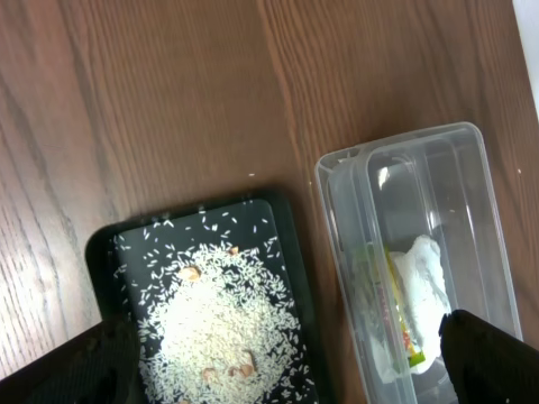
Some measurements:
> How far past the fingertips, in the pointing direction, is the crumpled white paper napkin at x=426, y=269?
0.271m
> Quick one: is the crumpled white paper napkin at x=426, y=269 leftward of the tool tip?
No
